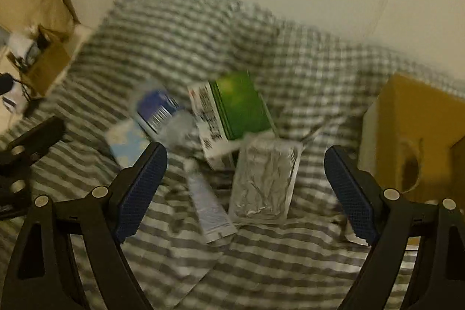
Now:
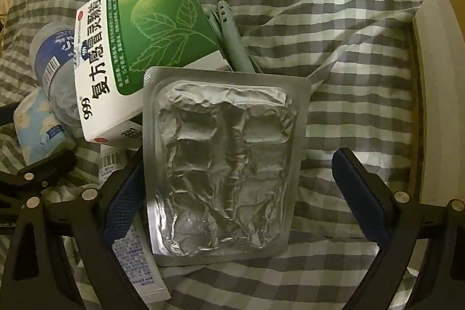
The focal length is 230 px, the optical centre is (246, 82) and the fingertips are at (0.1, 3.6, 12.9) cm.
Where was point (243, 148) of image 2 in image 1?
[276, 167]
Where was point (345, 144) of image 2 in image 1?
[316, 176]
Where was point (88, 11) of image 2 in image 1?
[198, 92]
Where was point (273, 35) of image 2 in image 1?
[285, 117]
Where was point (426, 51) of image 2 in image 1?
[364, 136]
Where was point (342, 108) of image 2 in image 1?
[316, 159]
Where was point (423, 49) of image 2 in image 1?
[363, 134]
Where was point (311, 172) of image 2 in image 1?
[298, 189]
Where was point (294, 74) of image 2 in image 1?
[295, 140]
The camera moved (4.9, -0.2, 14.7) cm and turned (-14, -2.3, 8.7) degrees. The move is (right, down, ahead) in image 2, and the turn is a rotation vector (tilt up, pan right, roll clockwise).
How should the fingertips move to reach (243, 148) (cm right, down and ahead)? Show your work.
Same point in image 1: (276, 167)
Lens distortion: too large to triangulate
Estimated depth ≈ 8.3 cm
Right of the camera = (x - centre x) * depth / focal length = (243 - 246) * 8.3 / 230 = -0.1 cm
Down from the camera = (y - centre y) * depth / focal length = (148 - 82) * 8.3 / 230 = 2.4 cm
From the fingertips = (right, down, depth) - fingertips = (-0.1, 2.4, 8.3) - (0.1, 3.6, 12.9) = (-0.2, -1.2, -4.6) cm
Between the fingers? no
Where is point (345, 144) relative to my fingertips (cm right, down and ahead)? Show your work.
Same point in image 1: (316, 176)
Lens distortion: too large to triangulate
Estimated depth ≈ 12.9 cm
Right of the camera ≈ 6.2 cm
Down from the camera ≈ 3.8 cm
From the fingertips = (right, down, depth) - fingertips = (6.2, 3.8, 12.9) - (0.1, 3.6, 12.9) = (6.1, 0.2, 0.0) cm
Between the fingers? no
